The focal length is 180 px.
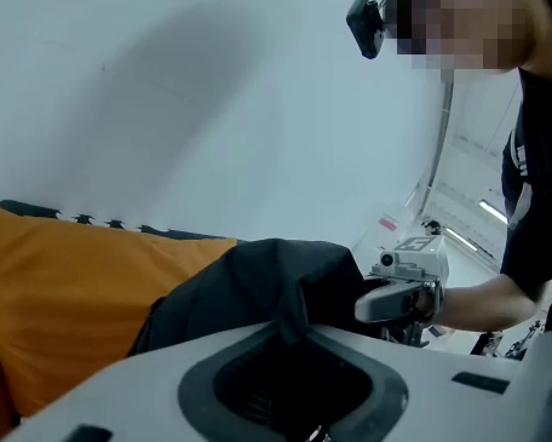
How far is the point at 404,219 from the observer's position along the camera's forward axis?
1344 millimetres

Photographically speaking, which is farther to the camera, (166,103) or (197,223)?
(197,223)

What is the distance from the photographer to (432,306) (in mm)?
179

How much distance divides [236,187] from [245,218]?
0.122 metres

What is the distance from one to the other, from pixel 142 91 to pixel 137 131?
7.2 centimetres

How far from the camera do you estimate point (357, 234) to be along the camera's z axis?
1.515m

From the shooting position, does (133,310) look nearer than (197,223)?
Yes

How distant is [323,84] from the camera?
0.476m

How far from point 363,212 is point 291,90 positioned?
111.6 cm

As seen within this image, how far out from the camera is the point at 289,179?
2.041 ft

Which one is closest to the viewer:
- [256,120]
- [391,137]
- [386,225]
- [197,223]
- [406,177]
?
[256,120]

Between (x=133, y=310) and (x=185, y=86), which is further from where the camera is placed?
(x=185, y=86)

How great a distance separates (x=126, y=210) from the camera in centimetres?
33.6

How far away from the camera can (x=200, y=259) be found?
376mm

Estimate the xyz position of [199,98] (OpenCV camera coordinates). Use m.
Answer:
(-0.156, -0.247, 0.322)

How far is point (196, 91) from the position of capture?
0.310 metres

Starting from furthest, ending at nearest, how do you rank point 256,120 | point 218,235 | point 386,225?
point 386,225
point 218,235
point 256,120

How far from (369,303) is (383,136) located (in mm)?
1043

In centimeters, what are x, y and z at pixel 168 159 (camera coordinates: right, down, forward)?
(-22.4, -13.1, 34.9)

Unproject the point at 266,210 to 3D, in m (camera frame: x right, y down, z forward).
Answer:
(-0.032, -0.038, 0.634)

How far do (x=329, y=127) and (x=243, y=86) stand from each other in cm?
35.3

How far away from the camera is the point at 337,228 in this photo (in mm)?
1134

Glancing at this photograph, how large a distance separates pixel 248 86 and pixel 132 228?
40.7 cm
